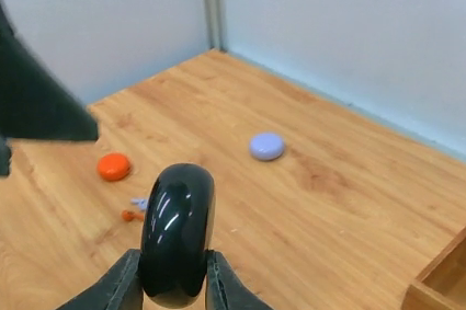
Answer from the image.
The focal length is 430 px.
Find the true width of the glossy black round charging case @ 177,220. Reply in plain English.
Answer:
Around 2.1 cm, I'd say.
Find the true width of the flat lilac round case @ 268,145. Reply in plain English.
Answer:
Around 5.0 cm, I'd say.
Find the true width of the flat orange round case @ 114,168. Reply in plain English.
Answer:
Around 5.0 cm, I'd say.
I want to know how far the flat orange round case @ 114,168 is from the camera. Reply in plain English.
Answer:
Around 60.8 cm.
Give the true size of the glossy black round charging case @ 177,220 along its longest axis. Reply in plain English.
Answer:
4.7 cm, roughly.
Check which of the flat lilac round case @ 268,145 and the glossy black round charging case @ 177,220 is farther from the camera. Reply in plain English.
Answer:
The flat lilac round case is farther.
The wireless earbuds is how far from the camera? Reply in plain English.
Answer:
The camera is 54.9 cm from the wireless earbuds.
